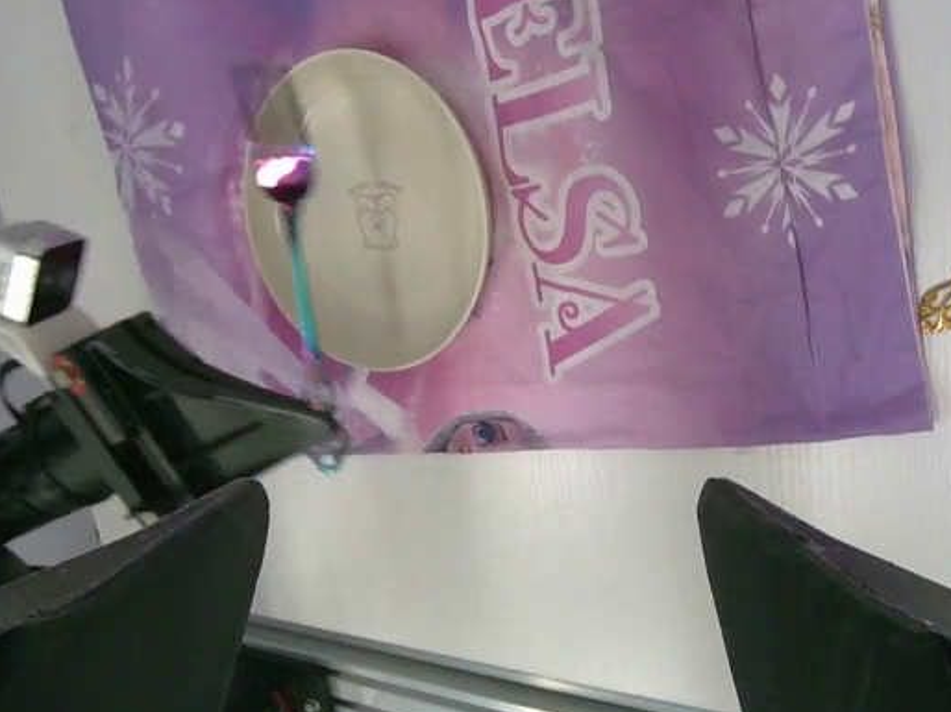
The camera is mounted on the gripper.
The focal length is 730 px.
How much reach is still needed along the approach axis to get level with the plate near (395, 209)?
The plate: 12.0 inches.
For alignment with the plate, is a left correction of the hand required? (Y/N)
Y.
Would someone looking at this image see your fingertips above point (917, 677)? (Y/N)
Y.
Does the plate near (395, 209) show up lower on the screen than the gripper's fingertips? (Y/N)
N.
